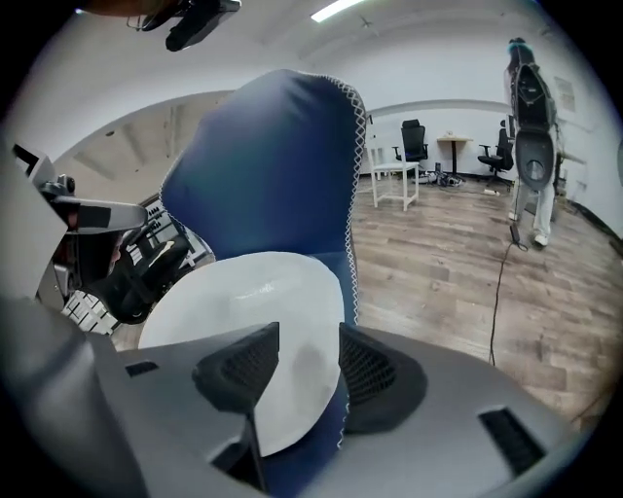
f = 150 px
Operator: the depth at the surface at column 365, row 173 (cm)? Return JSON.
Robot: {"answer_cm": 301.6}
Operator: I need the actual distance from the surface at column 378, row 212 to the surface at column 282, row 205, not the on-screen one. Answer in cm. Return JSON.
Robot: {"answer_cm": 131.5}
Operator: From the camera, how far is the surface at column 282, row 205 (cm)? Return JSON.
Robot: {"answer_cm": 23.3}
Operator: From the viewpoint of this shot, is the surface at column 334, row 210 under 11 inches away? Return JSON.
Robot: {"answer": true}
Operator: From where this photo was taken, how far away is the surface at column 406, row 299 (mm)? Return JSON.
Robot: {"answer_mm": 557}
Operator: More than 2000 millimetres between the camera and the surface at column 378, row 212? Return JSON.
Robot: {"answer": false}
